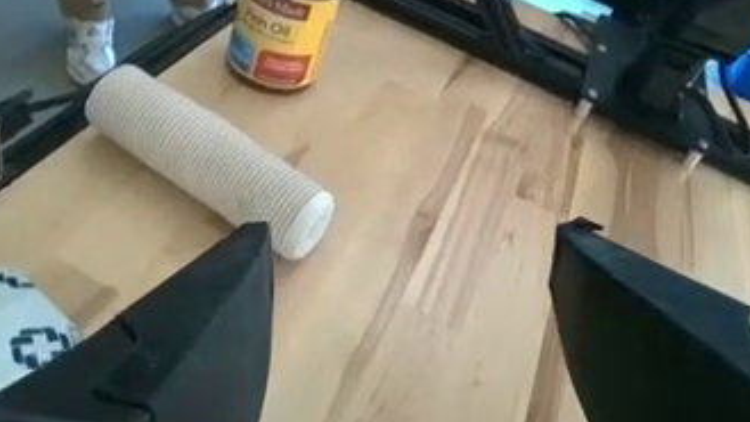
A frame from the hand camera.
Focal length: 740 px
Pushed sideways the short way to the frame's border, which border does the white roll hit, right or left?

left

Would nudging the camera leftward bring the white roll closer to the middle of the view?

yes

